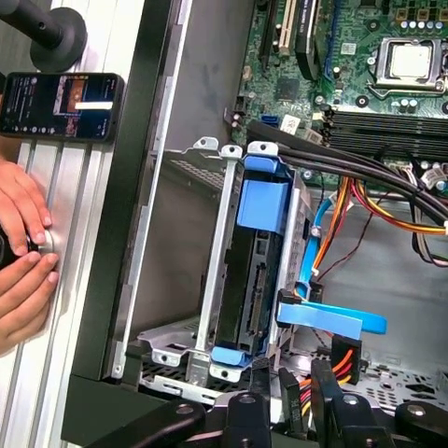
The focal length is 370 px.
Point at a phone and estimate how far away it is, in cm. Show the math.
Pixel: (54, 106)
Opposite edges: (58, 140), (62, 74)
Apparent size = √((62 - 58)² + (140 - 74)²) = 66 px
Real size ≈ 7.9 cm
Depth = focal length · real size / apparent size = 370 · 7.9 / 66 = 44.3 cm
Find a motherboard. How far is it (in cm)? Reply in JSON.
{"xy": [394, 81], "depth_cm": 33.0}
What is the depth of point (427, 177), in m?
0.31
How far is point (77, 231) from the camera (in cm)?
41.5
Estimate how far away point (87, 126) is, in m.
0.41
